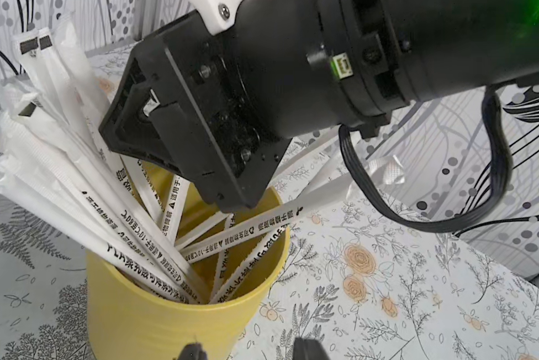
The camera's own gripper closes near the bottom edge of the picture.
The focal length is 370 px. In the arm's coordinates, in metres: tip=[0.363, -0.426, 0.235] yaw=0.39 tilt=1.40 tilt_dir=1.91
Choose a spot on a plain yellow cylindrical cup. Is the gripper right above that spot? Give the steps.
Plain yellow cylindrical cup: at (142, 328)
Going straight down, the gripper lands: below the picture
Gap right in the picture ≈ -0.025 m
Gap up in the picture ≈ 0.051 m
Picture right, in the arm's axes = (cos(yaw), sin(yaw)) = (cos(0.39), sin(0.39)) = (0.925, 0.380)
Picture up, in the arm's axes = (-sin(yaw), cos(yaw)) = (-0.380, 0.925)
Move = gap right · picture right + gap up · picture up = -0.025 · (0.925, 0.380) + 0.051 · (-0.380, 0.925) = (-0.043, 0.038) m
Goal = tip + move = (0.363, -0.426) + (-0.043, 0.038) = (0.320, -0.388) m
Length of the move = √((-0.043)² + 0.038²) = 0.057 m
Lined up (within 0.02 m)? 0.057 ≥ 0.02, so no
